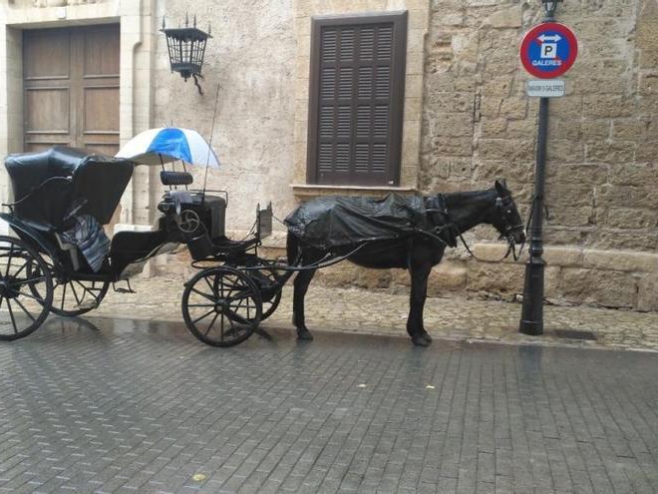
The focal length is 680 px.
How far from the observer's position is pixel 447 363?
19.8ft

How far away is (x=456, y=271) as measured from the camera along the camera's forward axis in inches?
377

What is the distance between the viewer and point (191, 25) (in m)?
10.3

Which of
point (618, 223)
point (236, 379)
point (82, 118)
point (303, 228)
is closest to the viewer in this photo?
point (236, 379)

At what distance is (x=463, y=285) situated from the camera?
957 centimetres

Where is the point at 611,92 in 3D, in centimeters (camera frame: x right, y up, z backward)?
(365, 200, -898)

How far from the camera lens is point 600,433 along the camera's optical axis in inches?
171

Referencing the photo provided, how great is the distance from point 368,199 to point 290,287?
3.68 m

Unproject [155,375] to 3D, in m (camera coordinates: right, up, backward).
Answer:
(-1.38, -1.02, -5.29)

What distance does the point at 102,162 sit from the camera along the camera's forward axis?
253 inches

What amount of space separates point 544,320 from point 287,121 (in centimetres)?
461

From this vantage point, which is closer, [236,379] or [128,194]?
[236,379]

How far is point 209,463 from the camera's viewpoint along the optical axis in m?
3.63

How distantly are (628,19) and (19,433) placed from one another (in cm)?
852

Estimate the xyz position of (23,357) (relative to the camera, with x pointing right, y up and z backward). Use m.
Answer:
(-2.63, -0.95, -5.65)

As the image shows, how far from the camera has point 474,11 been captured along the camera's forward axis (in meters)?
9.31

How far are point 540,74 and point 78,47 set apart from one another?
7.78m

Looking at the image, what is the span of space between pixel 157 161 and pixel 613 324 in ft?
18.3

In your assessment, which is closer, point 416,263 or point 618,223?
point 416,263

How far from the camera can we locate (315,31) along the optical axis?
975 cm

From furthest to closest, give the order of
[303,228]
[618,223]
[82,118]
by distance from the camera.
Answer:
[82,118]
[618,223]
[303,228]

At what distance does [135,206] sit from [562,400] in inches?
302

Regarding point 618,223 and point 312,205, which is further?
point 618,223
